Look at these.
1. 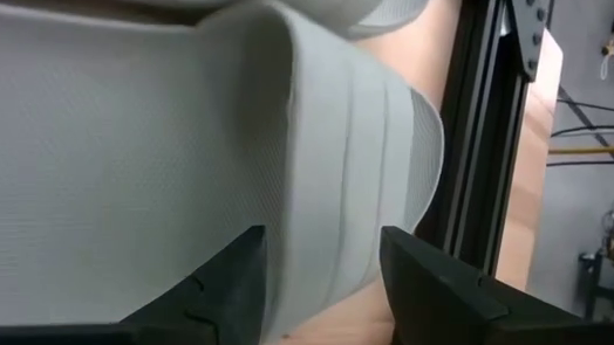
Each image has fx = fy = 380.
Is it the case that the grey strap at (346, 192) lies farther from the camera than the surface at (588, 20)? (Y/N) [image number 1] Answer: N
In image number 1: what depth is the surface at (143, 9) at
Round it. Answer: 12 centimetres
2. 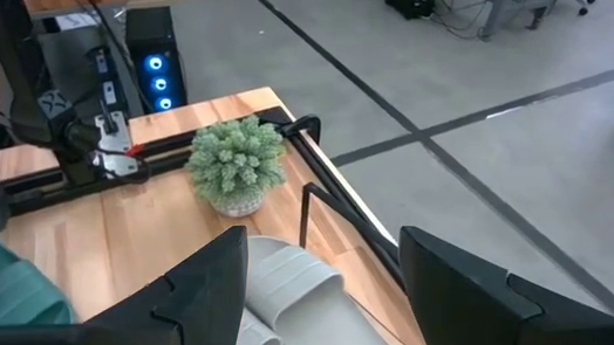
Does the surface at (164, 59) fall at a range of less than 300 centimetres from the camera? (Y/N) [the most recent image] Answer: Y
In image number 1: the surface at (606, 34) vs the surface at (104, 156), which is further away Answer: the surface at (606, 34)
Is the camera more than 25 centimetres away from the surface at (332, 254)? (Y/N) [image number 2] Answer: Y
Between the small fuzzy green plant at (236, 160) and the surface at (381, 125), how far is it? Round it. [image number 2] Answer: 187 centimetres
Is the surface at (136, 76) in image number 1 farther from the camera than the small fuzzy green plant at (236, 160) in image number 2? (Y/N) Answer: N
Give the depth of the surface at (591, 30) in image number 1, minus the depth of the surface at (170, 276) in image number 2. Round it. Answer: 276 centimetres
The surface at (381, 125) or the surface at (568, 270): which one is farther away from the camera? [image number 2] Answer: the surface at (381, 125)
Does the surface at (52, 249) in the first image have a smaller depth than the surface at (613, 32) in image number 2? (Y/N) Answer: Y
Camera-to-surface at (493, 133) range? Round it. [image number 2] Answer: 227 centimetres
